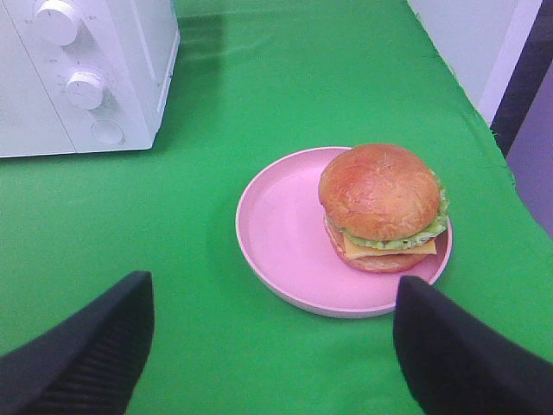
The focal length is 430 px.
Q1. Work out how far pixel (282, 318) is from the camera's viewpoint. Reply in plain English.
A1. It's roughly 0.38m from the lens.

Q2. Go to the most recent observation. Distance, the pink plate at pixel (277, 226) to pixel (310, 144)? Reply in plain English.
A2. Close to 0.14m.

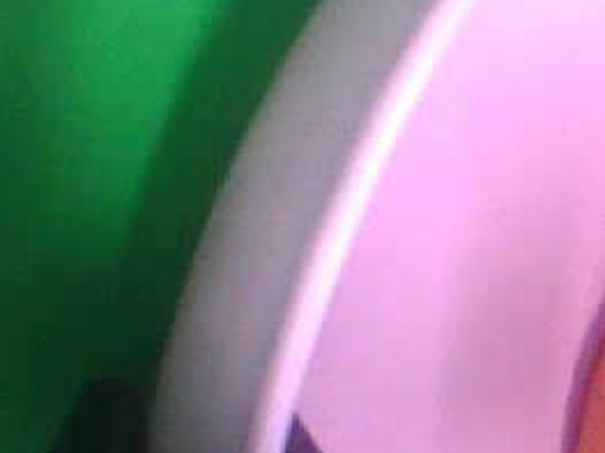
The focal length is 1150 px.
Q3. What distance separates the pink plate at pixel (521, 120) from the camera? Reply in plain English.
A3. 0.15m, roughly.

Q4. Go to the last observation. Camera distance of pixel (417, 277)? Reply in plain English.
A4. I'd estimate 0.14m.

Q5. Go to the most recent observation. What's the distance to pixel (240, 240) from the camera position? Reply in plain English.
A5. Its depth is about 0.10m.

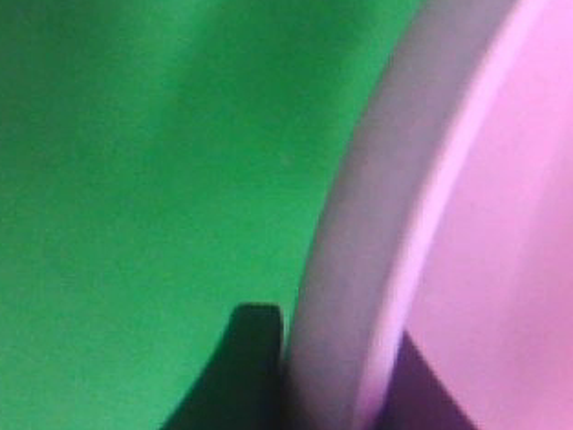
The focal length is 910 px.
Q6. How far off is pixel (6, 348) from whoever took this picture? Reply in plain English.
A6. Around 0.21m.

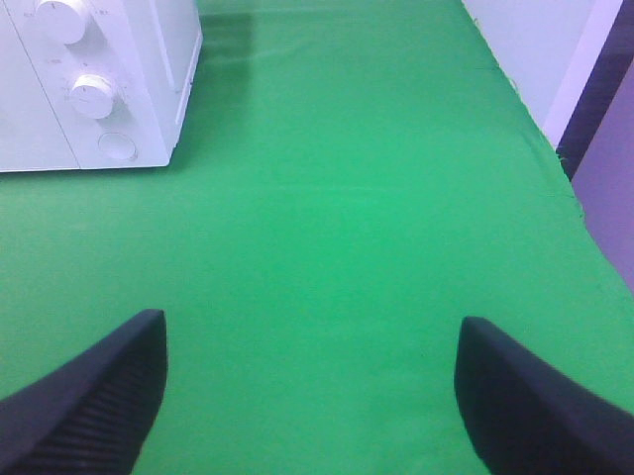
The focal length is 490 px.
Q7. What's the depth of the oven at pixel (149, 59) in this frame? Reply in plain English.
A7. The depth is 0.47m.

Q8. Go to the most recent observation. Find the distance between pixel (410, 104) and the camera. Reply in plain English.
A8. Roughly 0.62m from the viewpoint.

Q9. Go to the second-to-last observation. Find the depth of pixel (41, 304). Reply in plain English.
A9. Its depth is about 0.21m.

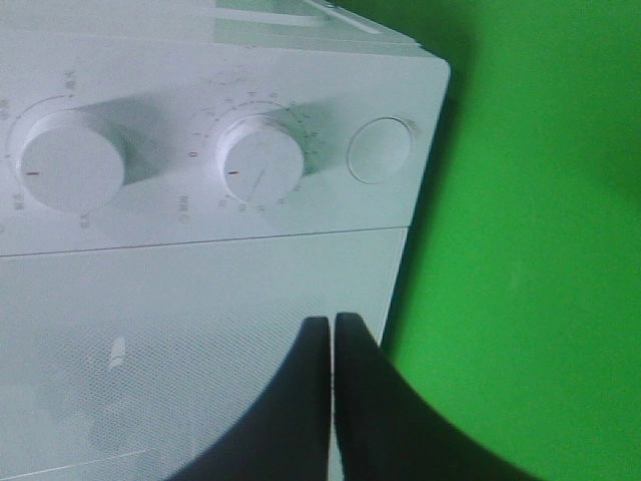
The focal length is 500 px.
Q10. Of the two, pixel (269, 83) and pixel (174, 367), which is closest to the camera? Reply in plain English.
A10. Pixel (269, 83) is the nearer one.

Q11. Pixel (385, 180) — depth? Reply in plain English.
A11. It's roughly 0.25m from the lens.

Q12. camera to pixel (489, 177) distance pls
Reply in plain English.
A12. Roughly 0.23m from the viewpoint.

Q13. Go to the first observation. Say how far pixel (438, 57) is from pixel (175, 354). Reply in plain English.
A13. About 0.56m.

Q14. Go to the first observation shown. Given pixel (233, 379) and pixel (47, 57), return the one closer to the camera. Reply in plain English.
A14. Pixel (233, 379) is nearer the lens.

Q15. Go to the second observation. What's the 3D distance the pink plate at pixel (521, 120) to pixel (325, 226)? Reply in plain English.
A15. Around 0.06m, point to point.

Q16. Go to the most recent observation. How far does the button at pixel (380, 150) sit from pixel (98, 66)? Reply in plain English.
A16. Around 0.13m, point to point.

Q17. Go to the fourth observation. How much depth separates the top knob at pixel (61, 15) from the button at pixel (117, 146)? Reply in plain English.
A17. By about 0.11m.

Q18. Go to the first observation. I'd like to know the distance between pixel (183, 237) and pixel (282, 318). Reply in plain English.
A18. Estimated: 0.14m.

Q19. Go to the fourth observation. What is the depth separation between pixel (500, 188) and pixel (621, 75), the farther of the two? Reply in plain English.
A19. The gap is 0.54m.

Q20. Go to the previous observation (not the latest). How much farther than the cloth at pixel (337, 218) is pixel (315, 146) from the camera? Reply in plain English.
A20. Pixel (315, 146) is farther by 0.08m.

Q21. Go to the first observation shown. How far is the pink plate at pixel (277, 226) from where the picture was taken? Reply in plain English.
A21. Somewhere near 0.45m.

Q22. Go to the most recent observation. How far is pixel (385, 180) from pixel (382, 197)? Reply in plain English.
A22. It's about 0.01m.

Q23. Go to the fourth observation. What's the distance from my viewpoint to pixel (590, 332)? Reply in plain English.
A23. 0.39m from the camera.

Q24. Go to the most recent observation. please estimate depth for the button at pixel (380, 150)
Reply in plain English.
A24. Close to 0.24m.

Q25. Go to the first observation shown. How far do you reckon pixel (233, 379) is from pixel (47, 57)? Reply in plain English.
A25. Around 0.36m, point to point.

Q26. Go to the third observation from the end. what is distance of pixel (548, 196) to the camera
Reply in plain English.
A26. I'd say 0.15m.

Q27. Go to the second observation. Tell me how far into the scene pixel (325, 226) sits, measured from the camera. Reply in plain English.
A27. Somewhere near 0.09m.

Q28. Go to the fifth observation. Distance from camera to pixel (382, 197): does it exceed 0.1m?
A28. Yes

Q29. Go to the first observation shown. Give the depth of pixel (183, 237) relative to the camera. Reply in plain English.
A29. Estimated at 0.45m.

